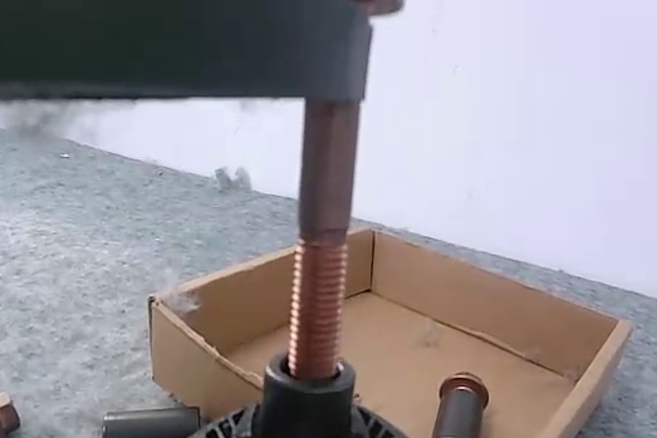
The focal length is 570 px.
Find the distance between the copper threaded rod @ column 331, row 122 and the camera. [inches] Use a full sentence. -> The copper threaded rod @ column 331, row 122 appears at a camera distance of 4.0 inches.
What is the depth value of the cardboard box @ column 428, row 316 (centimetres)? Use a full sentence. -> The cardboard box @ column 428, row 316 is at a depth of 34.3 centimetres.
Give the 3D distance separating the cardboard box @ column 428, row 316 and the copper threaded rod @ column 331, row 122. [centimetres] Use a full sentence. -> Taking depth into account, the cardboard box @ column 428, row 316 and the copper threaded rod @ column 331, row 122 are 25.4 centimetres apart.
